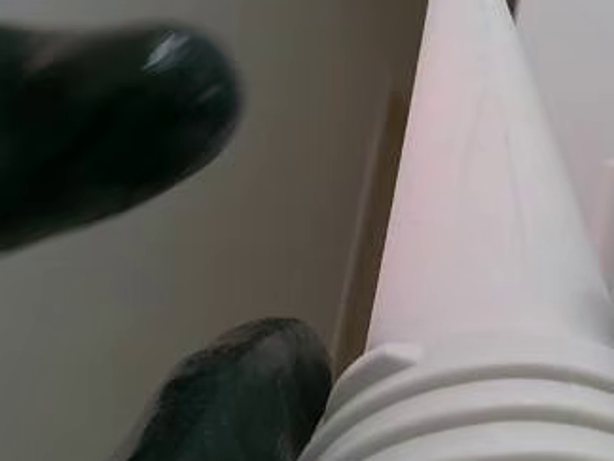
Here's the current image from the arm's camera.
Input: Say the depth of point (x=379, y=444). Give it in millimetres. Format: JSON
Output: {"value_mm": 64}
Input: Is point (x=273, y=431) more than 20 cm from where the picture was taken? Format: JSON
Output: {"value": false}
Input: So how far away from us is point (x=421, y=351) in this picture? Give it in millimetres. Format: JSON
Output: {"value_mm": 73}
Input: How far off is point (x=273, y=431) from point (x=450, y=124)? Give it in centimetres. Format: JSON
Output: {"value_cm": 5.5}
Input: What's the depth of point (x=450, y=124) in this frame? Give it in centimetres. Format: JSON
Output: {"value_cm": 11.1}
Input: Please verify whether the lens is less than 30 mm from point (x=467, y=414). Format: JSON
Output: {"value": false}
